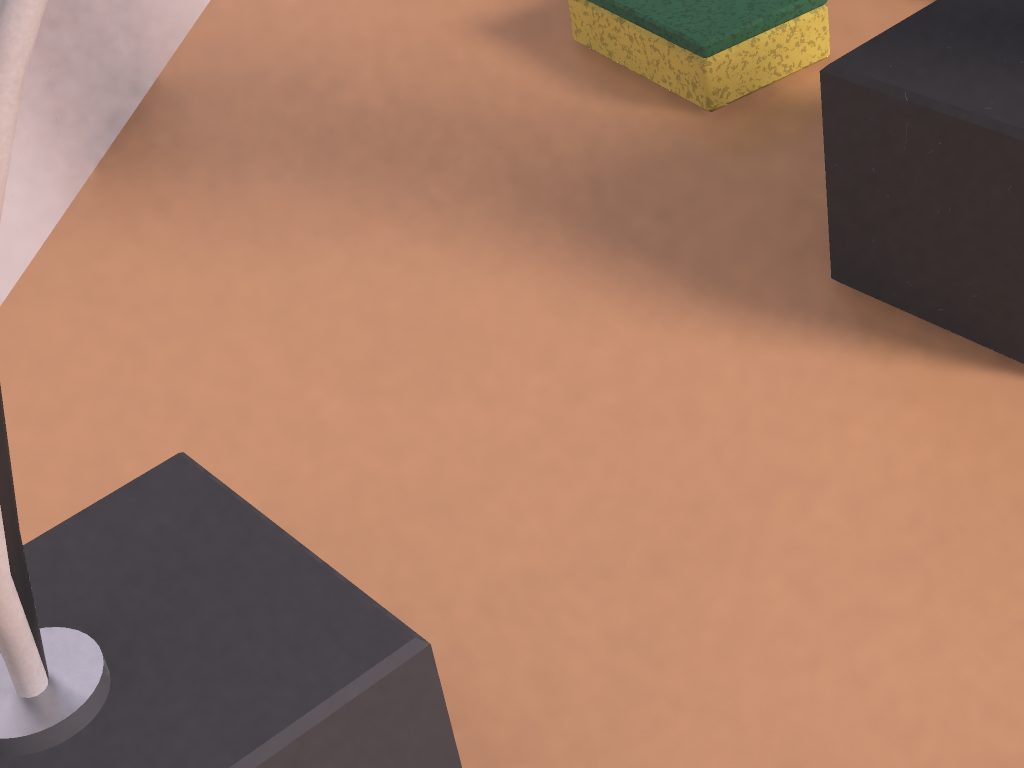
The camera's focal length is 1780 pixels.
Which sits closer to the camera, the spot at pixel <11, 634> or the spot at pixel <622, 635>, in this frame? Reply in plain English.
Looks like the spot at pixel <11, 634>.
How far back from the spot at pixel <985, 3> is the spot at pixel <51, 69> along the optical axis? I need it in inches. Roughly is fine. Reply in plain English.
It's 5 inches farther away.
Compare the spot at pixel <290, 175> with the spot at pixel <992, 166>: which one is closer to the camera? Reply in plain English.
The nearer one is the spot at pixel <992, 166>.
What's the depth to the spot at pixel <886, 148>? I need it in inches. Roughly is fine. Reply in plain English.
20 inches, roughly.
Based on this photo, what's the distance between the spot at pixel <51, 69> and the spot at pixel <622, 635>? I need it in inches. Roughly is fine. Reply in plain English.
That's roughly 13 inches.
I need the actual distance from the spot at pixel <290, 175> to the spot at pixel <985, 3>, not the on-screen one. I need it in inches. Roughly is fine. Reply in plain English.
Roughly 10 inches.
